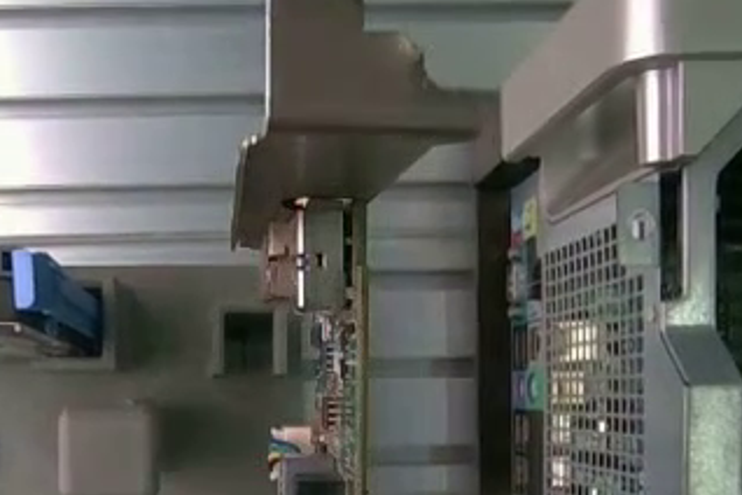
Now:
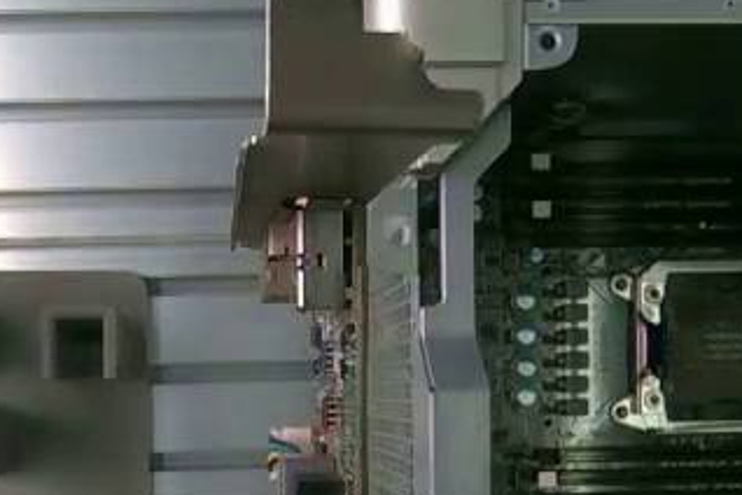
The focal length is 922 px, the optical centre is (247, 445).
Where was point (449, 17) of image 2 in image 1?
[707, 8]
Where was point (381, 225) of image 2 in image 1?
[615, 218]
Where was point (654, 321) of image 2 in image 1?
out of view
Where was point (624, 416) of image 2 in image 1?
out of view
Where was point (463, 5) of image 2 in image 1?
out of view
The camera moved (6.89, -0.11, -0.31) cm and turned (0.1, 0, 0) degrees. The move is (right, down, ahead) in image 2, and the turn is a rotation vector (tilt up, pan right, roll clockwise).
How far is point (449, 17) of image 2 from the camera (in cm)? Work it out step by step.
In image 1: (707, 8)
Lens distortion: small
Without the rotation = (707, 8) rotated by (-0.1, 0, 0) degrees = (707, 10)
Disparity in x = 707 - 449 = 258 px
Pixels from centre = 707 - 247 = 460 px
Depth = (focal length * move right - pixels from centre * move ahead) / disparity = (922 * 6.89 - 460 * (-0.31)) / 258 = (6352.58 - (-142.6)) / 258 = 6495.18 / 258 = 25.2 cm
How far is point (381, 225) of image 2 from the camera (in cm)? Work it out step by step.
In image 1: (615, 218)
Lens distortion: small
Without the rotation = (615, 218) rotated by (-0.1, 0, 0) degrees = (615, 220)
Disparity in x = 615 - 381 = 234 px
Pixels from centre = 615 - 247 = 368 px
Depth = (focal length * move right - pixels from centre * move ahead) / disparity = (922 * 6.89 - 368 * (-0.31)) / 234 = (6352.58 - (-114.08)) / 234 = 6466.66 / 234 = 27.6 cm
